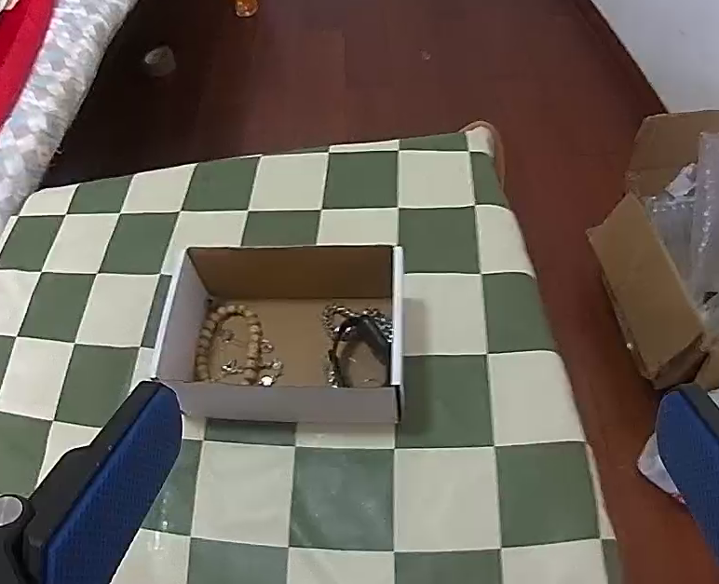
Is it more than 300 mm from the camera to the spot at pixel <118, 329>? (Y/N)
Y
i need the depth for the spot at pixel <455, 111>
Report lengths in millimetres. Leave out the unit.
1306
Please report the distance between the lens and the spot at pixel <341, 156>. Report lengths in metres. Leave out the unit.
0.607
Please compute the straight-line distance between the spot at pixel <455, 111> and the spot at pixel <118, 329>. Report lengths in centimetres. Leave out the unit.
102.8
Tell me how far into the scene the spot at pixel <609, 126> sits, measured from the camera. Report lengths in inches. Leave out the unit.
49.0
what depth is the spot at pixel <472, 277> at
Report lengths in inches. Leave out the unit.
20.0
